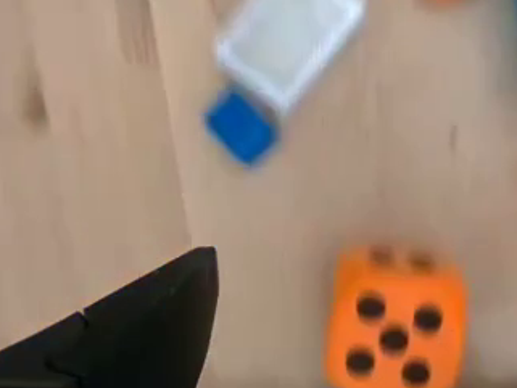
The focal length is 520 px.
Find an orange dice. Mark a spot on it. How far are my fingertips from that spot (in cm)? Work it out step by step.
Where the fingertips would meet: at (373, 265), depth: about 10.9 cm
Orange dice: at (397, 324), depth: about 29.3 cm
Forward = object depth - fingertip depth = 29.3 - 10.9 = 18.4 cm
Right of the fingertips: about 3.1 cm
Down from the fingertips: about 6.5 cm
Distance = sqrt(forward^2 + right^2 + down^2) = sqrt(18.4^2 + 3.1^2 + 6.5^2) = 19.8 cm
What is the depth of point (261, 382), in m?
0.384
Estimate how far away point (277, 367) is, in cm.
38.3
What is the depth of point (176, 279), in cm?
8.7
